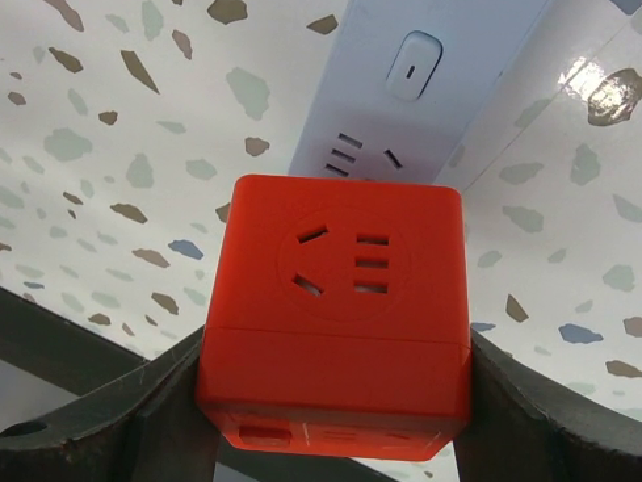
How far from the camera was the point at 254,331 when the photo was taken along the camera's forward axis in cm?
11.3

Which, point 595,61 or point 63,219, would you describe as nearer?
point 595,61

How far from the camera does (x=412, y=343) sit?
0.365 ft

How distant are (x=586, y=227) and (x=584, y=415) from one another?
12.6 centimetres

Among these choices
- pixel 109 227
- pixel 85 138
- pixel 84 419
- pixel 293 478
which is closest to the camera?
pixel 84 419

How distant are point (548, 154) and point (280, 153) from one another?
98mm

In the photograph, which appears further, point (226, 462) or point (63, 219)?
point (226, 462)

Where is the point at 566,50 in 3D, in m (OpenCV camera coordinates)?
(0.071, -0.055, 0.148)

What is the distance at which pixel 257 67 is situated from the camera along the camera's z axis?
7.18 inches

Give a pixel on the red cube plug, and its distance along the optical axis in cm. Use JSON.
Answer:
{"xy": [334, 301], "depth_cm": 11.6}

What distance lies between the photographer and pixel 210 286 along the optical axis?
0.281 metres

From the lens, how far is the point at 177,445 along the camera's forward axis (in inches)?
3.90

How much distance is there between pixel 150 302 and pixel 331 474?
20.9cm

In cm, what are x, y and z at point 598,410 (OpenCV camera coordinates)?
(4.5, 2.8, 8.1)

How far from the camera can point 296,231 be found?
0.125 m

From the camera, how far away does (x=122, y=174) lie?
0.787 ft

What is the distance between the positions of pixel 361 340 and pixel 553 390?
40 mm

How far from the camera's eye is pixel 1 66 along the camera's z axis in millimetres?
217
